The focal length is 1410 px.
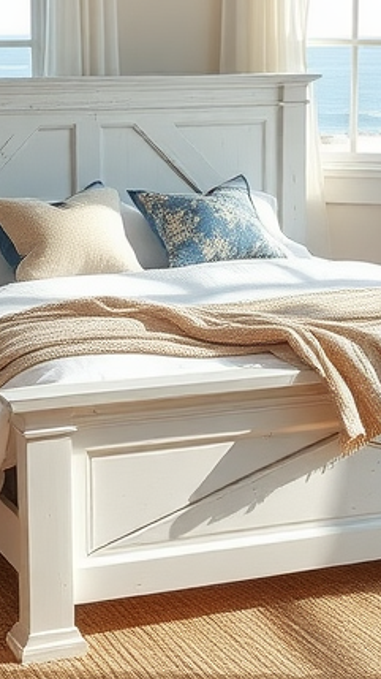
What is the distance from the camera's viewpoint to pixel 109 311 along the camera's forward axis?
356 cm

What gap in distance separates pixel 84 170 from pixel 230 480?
210 cm

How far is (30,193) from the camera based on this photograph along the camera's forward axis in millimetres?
5027

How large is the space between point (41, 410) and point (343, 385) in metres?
0.71

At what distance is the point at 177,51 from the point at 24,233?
143cm

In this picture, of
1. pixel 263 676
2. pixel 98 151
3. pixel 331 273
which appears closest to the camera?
pixel 263 676

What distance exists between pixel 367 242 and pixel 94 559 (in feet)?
9.34

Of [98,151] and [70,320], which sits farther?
[98,151]

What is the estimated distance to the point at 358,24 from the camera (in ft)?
18.4

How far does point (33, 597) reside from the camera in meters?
3.10

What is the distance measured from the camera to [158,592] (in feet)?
11.0

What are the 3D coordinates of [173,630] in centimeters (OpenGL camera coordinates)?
(-4, -67, -333)

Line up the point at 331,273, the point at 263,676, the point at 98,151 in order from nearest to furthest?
the point at 263,676 < the point at 331,273 < the point at 98,151

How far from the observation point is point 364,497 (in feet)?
11.2

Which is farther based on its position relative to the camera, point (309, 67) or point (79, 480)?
point (309, 67)

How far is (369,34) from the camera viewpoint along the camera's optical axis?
5605mm

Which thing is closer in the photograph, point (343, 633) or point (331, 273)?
point (343, 633)

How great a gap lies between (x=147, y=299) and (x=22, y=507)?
911 mm

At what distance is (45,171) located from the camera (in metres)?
5.04

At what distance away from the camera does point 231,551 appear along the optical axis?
3.29 meters

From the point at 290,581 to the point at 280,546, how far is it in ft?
1.06

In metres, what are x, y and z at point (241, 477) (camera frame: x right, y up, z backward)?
(0.12, -0.31, -3.28)

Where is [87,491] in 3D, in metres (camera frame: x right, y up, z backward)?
(-0.23, -0.33, -3.13)
